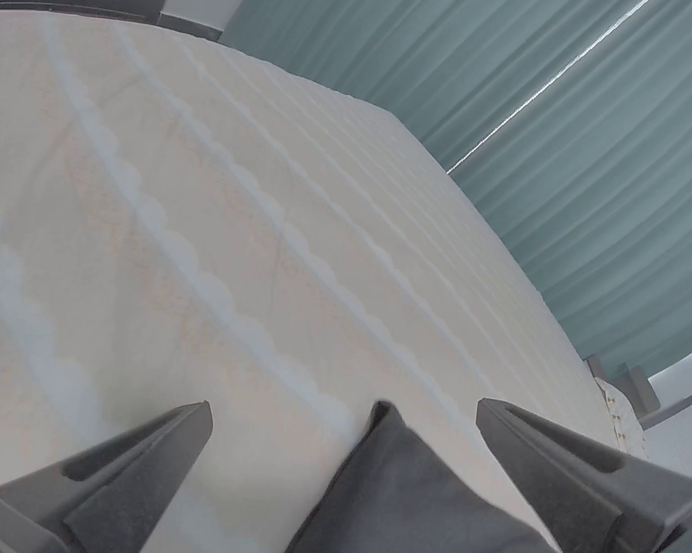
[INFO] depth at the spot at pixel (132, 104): 15.8 centimeters
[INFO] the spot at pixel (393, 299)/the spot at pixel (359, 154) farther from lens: the spot at pixel (359, 154)
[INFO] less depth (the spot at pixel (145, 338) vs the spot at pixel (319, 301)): the spot at pixel (145, 338)
